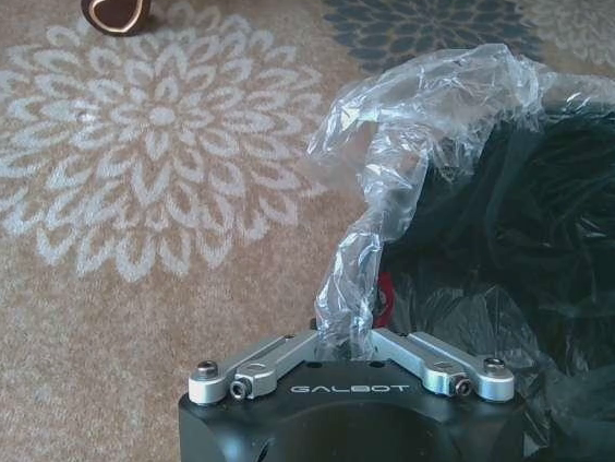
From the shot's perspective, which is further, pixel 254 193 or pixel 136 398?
pixel 254 193

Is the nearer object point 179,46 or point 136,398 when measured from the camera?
point 136,398

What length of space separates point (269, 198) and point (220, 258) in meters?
0.09

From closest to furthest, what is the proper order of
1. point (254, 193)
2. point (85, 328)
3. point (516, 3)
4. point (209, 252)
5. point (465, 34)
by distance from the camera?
1. point (85, 328)
2. point (209, 252)
3. point (254, 193)
4. point (465, 34)
5. point (516, 3)

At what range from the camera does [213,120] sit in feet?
1.81

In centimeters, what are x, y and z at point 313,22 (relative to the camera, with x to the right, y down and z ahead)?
(1.0, -32.6, 66.4)

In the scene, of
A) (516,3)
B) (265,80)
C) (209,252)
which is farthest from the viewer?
(516,3)

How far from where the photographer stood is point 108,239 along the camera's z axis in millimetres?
461

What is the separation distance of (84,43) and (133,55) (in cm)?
6.8

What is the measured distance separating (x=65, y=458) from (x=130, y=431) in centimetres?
5.3

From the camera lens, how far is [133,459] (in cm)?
37.5

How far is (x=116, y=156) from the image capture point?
1.668ft

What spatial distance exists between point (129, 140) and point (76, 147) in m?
0.06

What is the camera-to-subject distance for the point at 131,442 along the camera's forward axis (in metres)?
0.38

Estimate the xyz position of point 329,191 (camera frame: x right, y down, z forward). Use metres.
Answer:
(0.028, -0.048, 0.527)

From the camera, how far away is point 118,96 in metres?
0.55

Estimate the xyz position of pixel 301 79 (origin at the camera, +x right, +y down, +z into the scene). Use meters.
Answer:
(-0.008, -0.215, 0.606)

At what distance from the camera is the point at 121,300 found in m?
0.43

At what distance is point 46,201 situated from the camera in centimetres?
47.1

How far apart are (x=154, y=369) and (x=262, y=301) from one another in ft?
0.40

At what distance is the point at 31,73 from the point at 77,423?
432 mm

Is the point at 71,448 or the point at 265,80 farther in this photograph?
the point at 265,80

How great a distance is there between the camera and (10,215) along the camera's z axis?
0.46m
